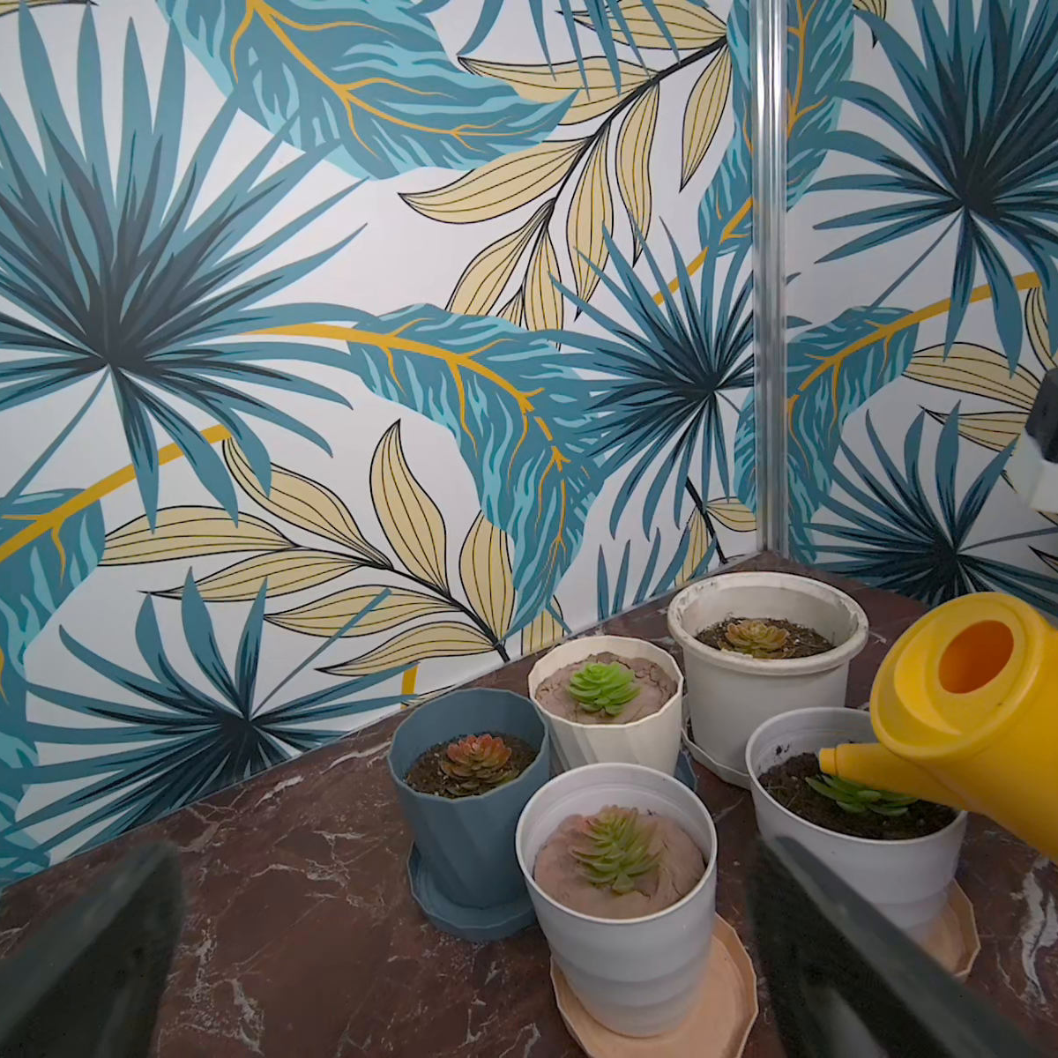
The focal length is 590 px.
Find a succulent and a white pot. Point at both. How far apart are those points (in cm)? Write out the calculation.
Succulent: pixel (619, 853), depth ≈ 39.7 cm
White pot: pixel (631, 964), depth ≈ 34.9 cm
Gap across the image ≈ 3.6 cm
Depth gap = 39.7 - 34.9 = 4.8 cm
Distance = √(gap across the image² + depth gap²) = √(3.6² + 4.8²) = 6.0 cm
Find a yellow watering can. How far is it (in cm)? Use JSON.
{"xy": [1013, 736], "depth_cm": 26.7}
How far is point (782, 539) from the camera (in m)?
1.03
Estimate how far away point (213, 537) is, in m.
0.66
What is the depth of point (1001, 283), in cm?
68.0
